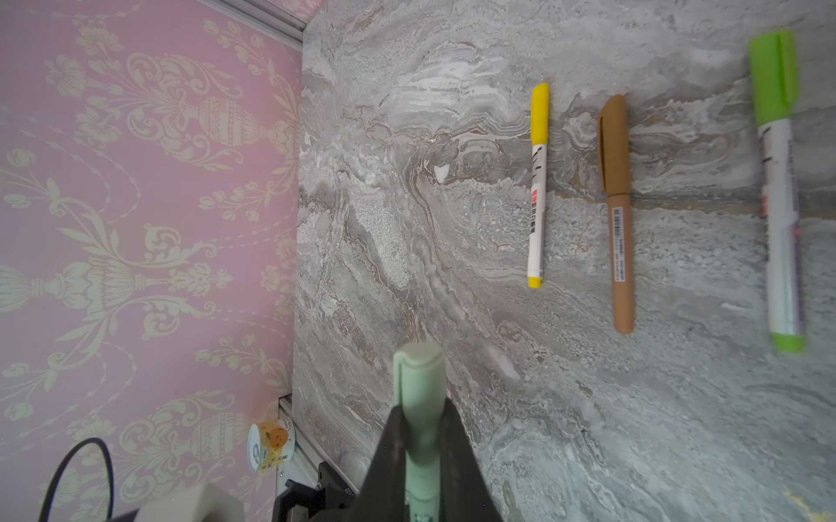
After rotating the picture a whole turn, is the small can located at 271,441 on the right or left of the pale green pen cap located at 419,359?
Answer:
Left
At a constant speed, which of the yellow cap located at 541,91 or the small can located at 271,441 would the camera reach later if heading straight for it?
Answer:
The small can
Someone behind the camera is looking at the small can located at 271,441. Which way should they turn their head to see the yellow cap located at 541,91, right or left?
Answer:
Right
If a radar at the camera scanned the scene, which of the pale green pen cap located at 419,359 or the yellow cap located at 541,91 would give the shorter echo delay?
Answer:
The pale green pen cap
